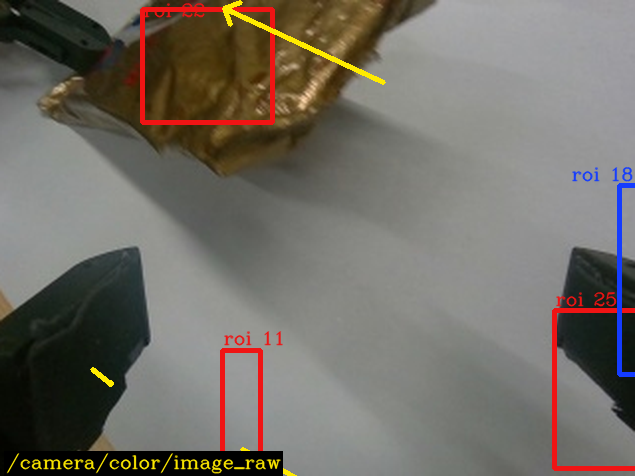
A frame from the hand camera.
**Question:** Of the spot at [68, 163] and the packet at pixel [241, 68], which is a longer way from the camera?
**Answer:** The spot at [68, 163]

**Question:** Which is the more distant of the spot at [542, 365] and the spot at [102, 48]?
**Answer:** The spot at [102, 48]

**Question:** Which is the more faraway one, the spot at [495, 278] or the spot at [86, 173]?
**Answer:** The spot at [86, 173]

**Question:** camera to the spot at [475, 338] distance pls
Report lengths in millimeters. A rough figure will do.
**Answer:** 134 millimetres

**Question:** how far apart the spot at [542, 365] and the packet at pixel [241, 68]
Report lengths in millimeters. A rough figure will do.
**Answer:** 127 millimetres

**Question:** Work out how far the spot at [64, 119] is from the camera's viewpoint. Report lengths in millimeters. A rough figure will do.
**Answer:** 214 millimetres

